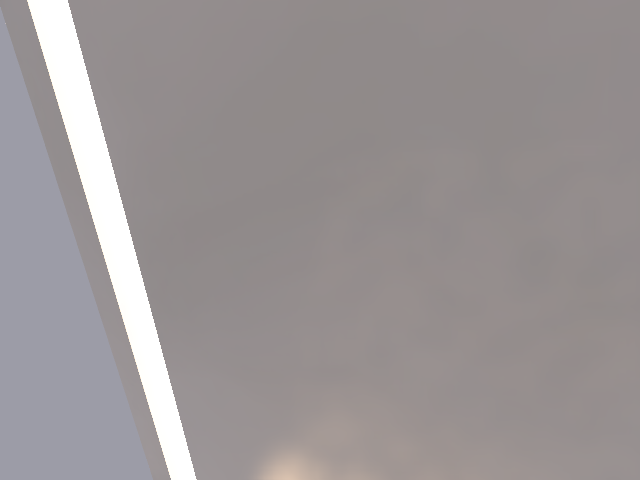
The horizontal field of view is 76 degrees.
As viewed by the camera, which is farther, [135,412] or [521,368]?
[135,412]

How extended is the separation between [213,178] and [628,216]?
25.4 centimetres

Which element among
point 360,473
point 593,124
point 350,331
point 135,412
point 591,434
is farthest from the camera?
point 135,412

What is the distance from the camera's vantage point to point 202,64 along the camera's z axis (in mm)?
276

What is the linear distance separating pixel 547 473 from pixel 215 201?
28.6 cm

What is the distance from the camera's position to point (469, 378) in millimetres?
253

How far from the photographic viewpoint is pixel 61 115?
388mm

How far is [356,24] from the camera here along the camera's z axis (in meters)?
0.21

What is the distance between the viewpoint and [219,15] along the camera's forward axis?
0.836 feet

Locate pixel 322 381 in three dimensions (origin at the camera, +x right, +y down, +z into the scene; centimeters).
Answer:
(0.2, 11.3, 32.6)

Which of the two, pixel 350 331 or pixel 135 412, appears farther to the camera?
pixel 135 412

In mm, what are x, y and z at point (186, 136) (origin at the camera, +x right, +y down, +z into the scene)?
(-101, -78, 309)

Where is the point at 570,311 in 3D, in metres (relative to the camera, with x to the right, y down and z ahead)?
(0.127, 0.036, 0.207)

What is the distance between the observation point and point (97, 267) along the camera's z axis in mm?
458

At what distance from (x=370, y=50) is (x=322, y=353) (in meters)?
0.21

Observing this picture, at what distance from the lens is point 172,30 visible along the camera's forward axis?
27.9cm

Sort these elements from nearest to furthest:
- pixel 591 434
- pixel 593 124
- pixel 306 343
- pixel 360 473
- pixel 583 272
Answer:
pixel 593 124 → pixel 583 272 → pixel 591 434 → pixel 306 343 → pixel 360 473

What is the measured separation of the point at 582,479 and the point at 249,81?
0.31 m

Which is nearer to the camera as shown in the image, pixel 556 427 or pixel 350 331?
pixel 556 427

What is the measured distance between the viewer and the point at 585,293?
200 millimetres

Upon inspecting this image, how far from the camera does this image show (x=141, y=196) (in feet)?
1.20

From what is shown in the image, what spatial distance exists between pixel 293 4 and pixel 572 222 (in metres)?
0.18

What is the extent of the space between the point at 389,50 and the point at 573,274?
0.473 ft
